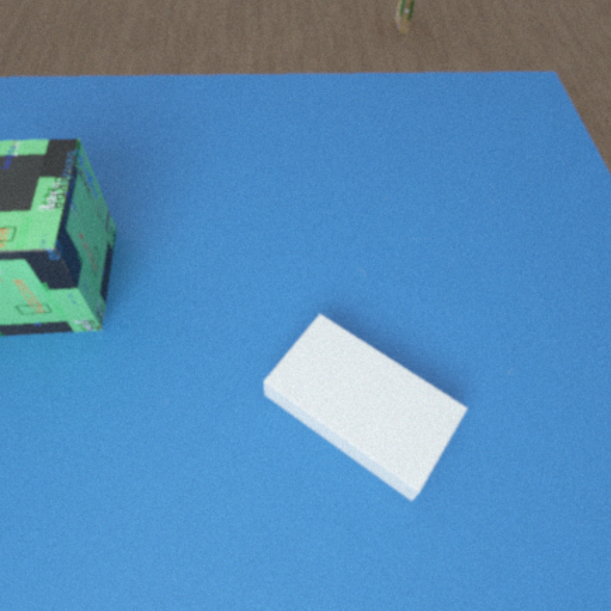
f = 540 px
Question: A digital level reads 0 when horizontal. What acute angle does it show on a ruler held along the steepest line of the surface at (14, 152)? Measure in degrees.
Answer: roughly 0°

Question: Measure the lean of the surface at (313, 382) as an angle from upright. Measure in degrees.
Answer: roughly 90°

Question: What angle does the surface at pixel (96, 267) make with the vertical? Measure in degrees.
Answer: roughly 0°

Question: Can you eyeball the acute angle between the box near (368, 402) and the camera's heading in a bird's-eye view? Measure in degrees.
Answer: roughly 57°

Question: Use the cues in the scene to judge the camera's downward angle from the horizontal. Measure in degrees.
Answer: roughly 59°

